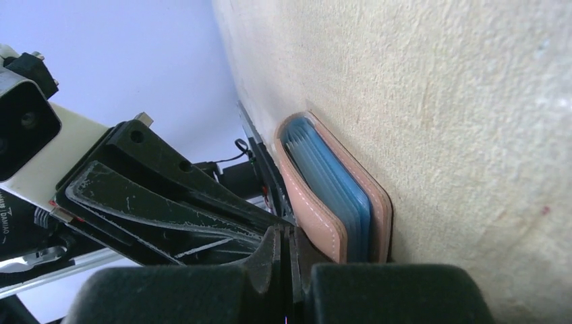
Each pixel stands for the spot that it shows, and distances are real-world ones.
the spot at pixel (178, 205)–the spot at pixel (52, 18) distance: 623 mm
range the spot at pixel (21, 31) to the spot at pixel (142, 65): 206 mm
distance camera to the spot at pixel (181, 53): 640 mm
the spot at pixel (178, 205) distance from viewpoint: 170 mm
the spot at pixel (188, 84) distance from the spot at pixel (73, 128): 540 mm
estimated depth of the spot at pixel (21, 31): 547 mm
